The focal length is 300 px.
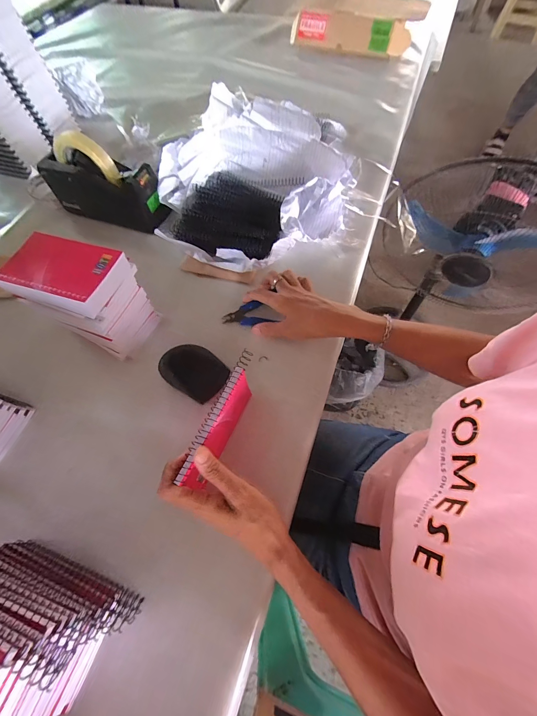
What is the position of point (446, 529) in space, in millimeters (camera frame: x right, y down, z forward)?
(130, 126, 223)

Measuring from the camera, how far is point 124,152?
0.560 m

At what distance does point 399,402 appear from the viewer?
1192 millimetres

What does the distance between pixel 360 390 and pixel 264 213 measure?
599mm

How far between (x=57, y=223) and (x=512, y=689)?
0.765 meters

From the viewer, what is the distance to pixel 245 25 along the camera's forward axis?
0.900 meters

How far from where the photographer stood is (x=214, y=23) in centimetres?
93.0

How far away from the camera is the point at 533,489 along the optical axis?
0.186 m

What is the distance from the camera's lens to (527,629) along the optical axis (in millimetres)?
158

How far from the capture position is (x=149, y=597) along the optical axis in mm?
308

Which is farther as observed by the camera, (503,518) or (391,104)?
(391,104)

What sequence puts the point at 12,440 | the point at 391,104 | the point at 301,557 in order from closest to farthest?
the point at 301,557, the point at 12,440, the point at 391,104

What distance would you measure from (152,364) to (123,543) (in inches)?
8.47

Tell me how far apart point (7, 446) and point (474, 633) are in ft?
1.607

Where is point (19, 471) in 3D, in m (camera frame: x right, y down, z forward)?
(-0.314, 0.143, 0.383)

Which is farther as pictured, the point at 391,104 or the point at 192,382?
the point at 391,104

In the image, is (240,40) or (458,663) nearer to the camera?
(458,663)

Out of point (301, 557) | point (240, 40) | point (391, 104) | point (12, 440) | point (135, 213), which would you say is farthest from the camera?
point (240, 40)

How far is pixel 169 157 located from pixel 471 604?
0.649 meters

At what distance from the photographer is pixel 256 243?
458 mm

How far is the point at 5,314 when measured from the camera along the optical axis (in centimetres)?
47.0

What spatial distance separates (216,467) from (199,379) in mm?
136

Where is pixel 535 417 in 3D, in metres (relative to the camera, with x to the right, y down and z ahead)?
(0.183, 0.041, 0.208)
